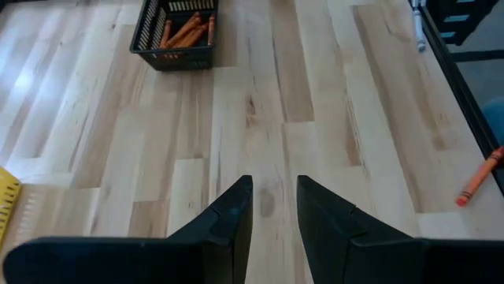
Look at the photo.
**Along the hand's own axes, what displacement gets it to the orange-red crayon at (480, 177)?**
right: 9.2 in; down: 2.8 in; forward: 5.8 in

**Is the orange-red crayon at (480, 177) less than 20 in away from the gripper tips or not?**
yes

